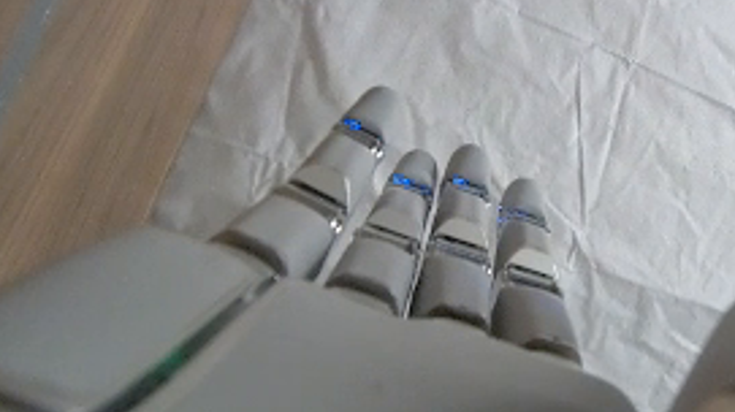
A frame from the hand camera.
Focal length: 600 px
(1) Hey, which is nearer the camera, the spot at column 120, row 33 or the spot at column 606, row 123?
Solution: spot at column 120, row 33
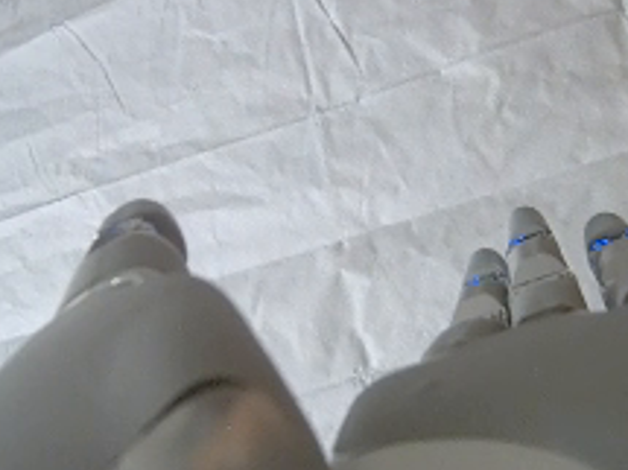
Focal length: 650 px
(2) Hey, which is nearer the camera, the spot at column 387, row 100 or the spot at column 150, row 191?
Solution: spot at column 387, row 100
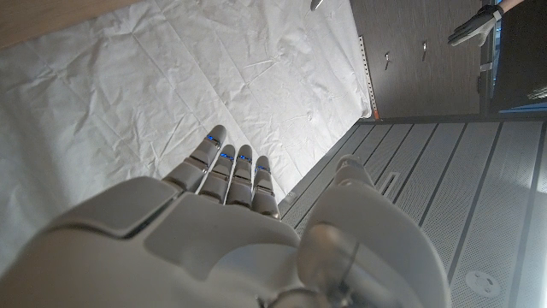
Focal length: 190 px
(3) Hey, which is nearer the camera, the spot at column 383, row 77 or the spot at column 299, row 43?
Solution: spot at column 299, row 43
